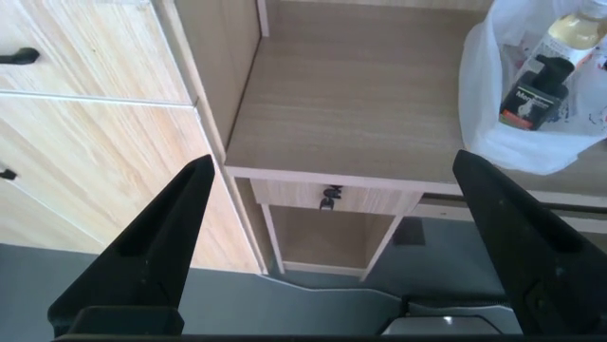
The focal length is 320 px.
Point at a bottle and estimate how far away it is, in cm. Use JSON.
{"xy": [538, 93], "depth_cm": 40.9}
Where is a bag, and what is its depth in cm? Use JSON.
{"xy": [538, 152], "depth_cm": 39.5}
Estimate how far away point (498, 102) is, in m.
0.403
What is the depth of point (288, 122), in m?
0.503
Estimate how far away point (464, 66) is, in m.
0.519
